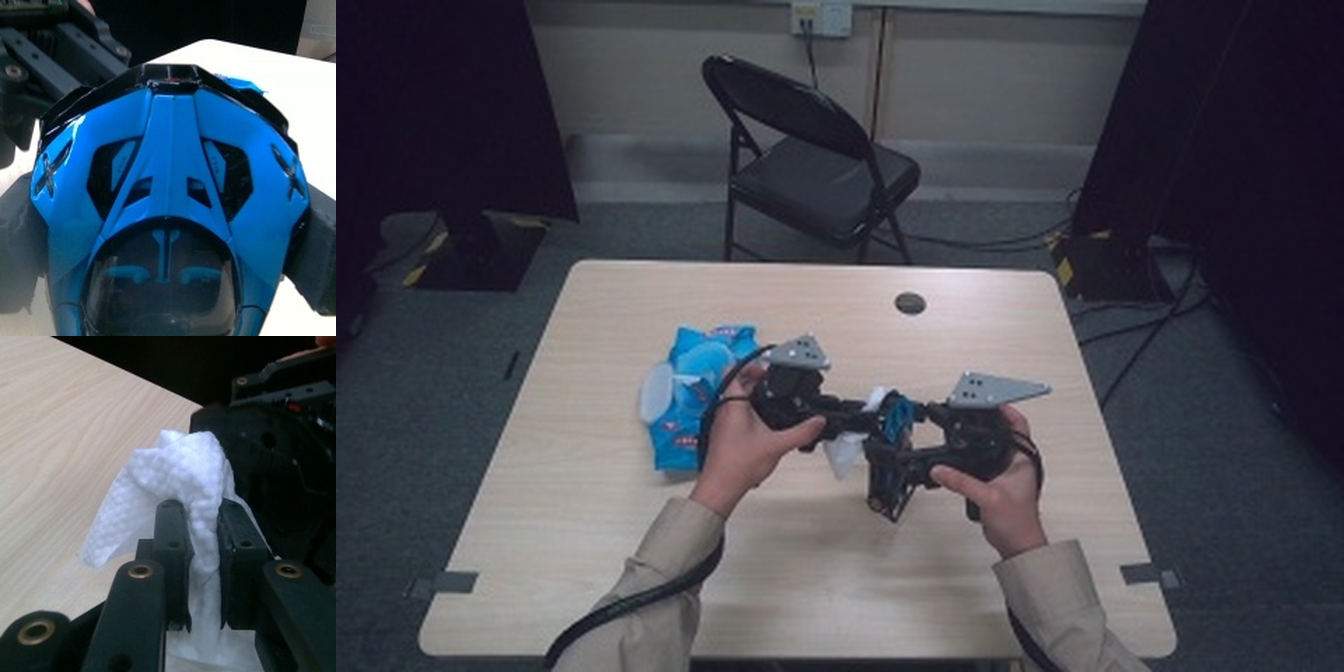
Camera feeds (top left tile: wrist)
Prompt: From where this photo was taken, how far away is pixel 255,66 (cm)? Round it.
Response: Roughly 51 cm

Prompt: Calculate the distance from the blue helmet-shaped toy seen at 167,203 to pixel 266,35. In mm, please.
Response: Roughly 1382 mm

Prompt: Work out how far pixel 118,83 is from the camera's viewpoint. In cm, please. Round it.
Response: Roughly 6 cm

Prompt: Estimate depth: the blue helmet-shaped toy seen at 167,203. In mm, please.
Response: Roughly 67 mm

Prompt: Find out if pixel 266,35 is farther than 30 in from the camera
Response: Yes

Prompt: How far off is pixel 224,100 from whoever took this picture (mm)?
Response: Roughly 66 mm

